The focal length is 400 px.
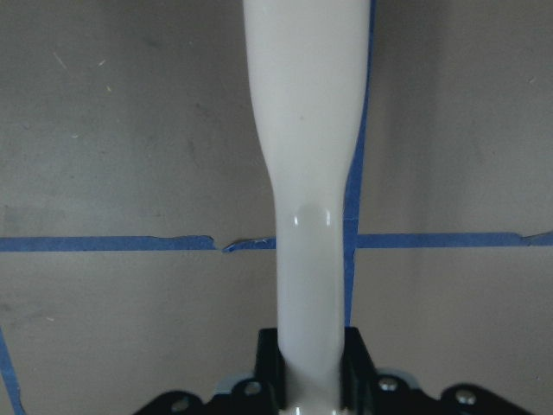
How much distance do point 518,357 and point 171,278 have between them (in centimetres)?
25.0

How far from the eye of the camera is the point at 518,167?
0.231 metres

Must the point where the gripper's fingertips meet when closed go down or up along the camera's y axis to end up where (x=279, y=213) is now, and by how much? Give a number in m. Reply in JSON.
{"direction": "up", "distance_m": 0.056}

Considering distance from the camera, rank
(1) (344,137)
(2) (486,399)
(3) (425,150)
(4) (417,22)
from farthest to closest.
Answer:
(3) (425,150) → (4) (417,22) → (1) (344,137) → (2) (486,399)

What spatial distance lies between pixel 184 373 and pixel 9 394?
0.438ft

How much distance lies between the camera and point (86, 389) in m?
0.294

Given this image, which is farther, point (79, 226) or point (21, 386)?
point (21, 386)

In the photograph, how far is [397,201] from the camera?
238 mm

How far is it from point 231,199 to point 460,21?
15.3 cm

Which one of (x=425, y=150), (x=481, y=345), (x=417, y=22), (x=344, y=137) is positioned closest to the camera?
(x=344, y=137)

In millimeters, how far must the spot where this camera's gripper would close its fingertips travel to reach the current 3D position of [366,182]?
110

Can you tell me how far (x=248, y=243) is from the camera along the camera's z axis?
24.8cm

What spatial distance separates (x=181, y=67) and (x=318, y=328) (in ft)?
0.497

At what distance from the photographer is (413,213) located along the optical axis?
0.791ft

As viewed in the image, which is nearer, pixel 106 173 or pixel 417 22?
pixel 417 22

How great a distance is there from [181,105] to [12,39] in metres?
0.089

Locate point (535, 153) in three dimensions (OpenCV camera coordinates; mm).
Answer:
(147, -32, 228)

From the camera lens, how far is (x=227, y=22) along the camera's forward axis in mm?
200

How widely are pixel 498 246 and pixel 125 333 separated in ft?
0.823

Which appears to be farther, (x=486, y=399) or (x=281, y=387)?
(x=281, y=387)

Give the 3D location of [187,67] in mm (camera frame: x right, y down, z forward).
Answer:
(-47, -73, 208)

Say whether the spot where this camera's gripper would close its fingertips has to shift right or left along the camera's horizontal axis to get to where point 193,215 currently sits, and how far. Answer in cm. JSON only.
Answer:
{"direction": "left", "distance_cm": 6.3}

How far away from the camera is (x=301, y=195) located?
0.122 m

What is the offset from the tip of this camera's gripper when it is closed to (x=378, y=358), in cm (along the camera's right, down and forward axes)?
(5.9, 4.9, 12.5)

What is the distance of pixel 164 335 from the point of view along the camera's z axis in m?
0.275

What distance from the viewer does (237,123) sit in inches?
8.63

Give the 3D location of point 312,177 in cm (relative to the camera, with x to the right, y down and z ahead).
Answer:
(1.1, -0.9, 12.1)
